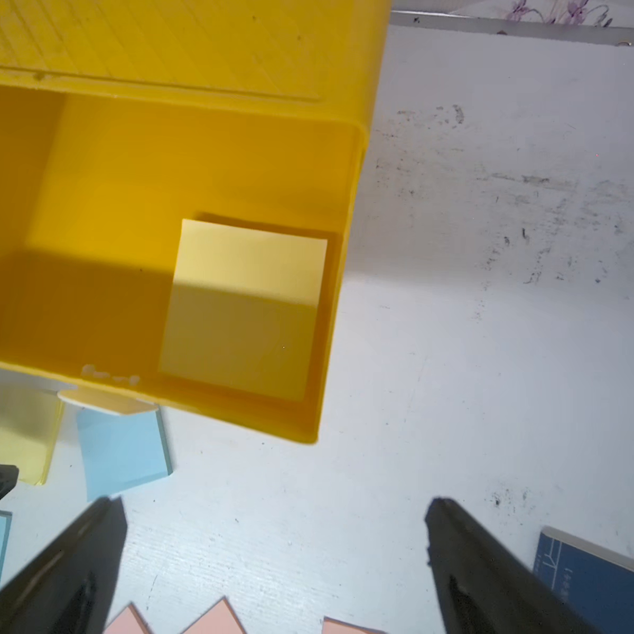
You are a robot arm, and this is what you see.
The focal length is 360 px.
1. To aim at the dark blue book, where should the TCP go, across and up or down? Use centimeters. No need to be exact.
Right by 27 centimetres, then down by 20 centimetres
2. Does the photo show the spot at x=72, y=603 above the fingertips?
No
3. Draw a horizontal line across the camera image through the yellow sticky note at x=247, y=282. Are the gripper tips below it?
Yes
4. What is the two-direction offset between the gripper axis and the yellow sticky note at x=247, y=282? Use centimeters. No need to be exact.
Left by 1 centimetre, then up by 2 centimetres
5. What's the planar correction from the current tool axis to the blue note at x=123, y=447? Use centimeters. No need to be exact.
Left by 13 centimetres, then down by 16 centimetres
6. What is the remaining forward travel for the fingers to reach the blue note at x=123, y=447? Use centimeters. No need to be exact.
18 centimetres
